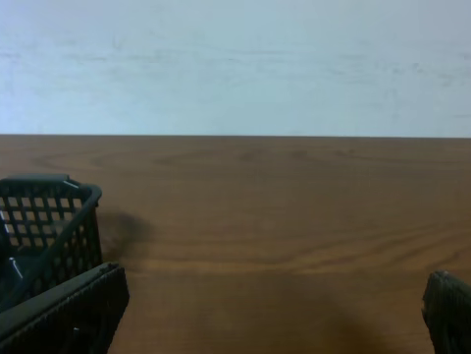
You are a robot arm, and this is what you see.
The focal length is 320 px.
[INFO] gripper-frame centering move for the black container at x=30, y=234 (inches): 10 to the left, 4 down
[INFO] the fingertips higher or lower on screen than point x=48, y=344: higher
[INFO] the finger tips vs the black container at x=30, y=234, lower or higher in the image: lower
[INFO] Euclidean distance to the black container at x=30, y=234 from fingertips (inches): 13
